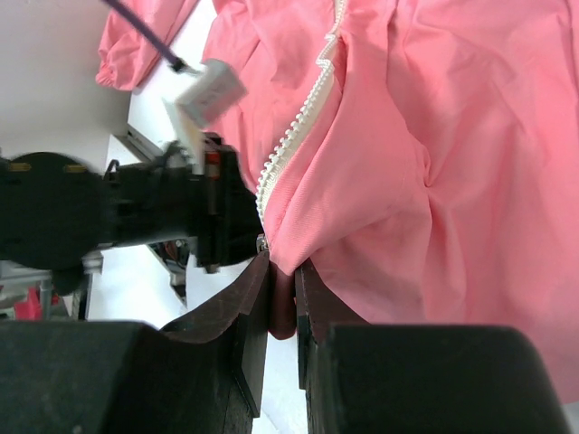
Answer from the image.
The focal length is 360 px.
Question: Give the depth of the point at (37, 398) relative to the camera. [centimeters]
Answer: about 3.0 centimeters

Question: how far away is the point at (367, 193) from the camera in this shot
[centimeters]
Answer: about 14.6 centimeters

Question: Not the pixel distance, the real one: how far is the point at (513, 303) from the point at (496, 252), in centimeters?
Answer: about 3.3 centimeters

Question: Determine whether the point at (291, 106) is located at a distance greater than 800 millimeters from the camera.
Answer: no

